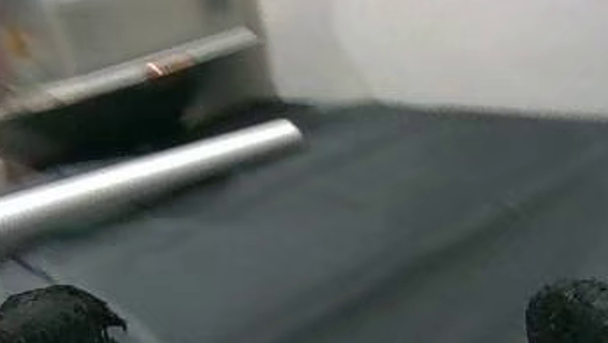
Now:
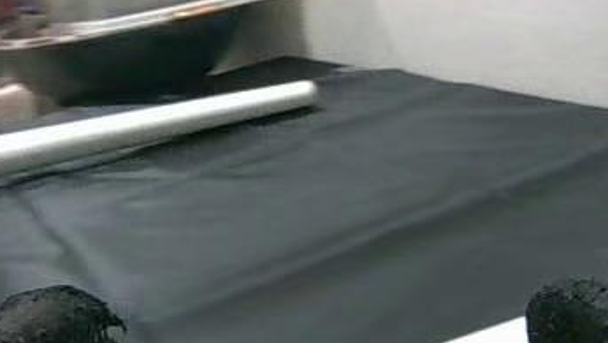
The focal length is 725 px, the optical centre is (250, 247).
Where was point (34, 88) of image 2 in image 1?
[2, 154]
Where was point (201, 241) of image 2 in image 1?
[227, 286]
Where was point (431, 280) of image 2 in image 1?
[471, 296]
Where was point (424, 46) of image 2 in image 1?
[393, 76]
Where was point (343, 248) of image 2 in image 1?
[373, 276]
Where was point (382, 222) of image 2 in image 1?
[403, 247]
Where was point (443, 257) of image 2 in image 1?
[475, 273]
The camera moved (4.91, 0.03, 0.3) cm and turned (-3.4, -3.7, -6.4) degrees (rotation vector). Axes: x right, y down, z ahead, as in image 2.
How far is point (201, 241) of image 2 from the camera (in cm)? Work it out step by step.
Same point in image 1: (227, 286)
Lens distortion: small
Corrected for the turn = (227, 286) rotated by (3.4, 3.7, 6.4) degrees = (272, 243)
Parallax in x = 272 - 201 = 71 px
Pixels from centre = 272 - 250 = 22 px
Depth = (focal length · move right - pixels from centre · move ahead) / parallax = (725 · 4.91 - 22 · 0.3) / 71 = (3559.75 - 6.6) / 71 = 3553.15 / 71 = 50.0 cm
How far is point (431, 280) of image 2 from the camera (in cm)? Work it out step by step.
Same point in image 1: (471, 296)
Lens distortion: small
Corrected for the turn = (471, 296) rotated by (3.4, 3.7, 6.4) degrees = (518, 281)
Parallax in x = 518 - 431 = 87 px
Pixels from centre = 518 - 250 = 268 px
Depth = (focal length · move right - pixels from centre · move ahead) / parallax = (725 · 4.91 - 268 · 0.3) / 87 = (3559.75 - 80.4) / 87 = 3479.35 / 87 = 40.0 cm
